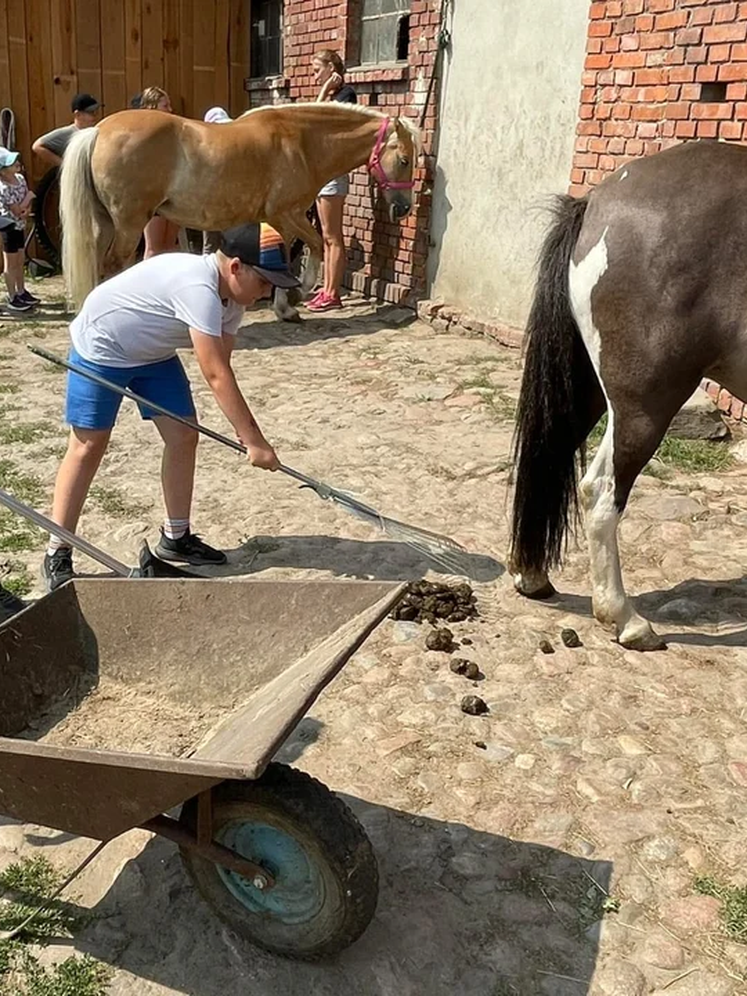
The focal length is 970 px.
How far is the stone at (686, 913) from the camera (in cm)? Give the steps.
Opposite edges: (660, 913), (718, 913)
Real span ≈ 14.5 cm
Apparent span = 718 - 660 = 58 px
Depth = focal length * real span / apparent span = 970 * 14.5 / 58 = 242.5 cm
